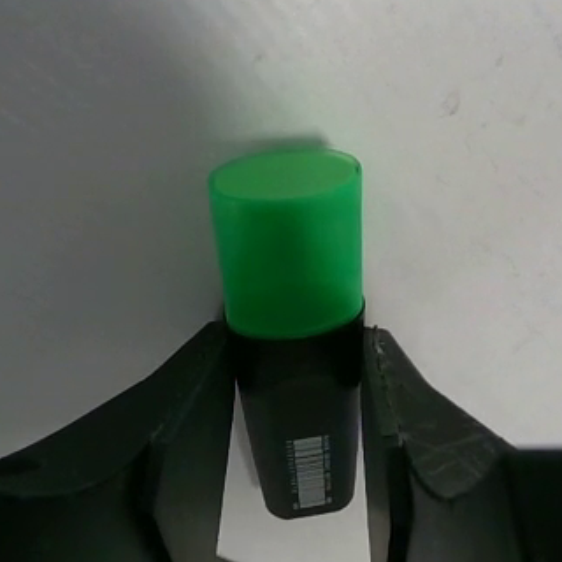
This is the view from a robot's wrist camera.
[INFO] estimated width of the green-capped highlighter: 1.0 inches
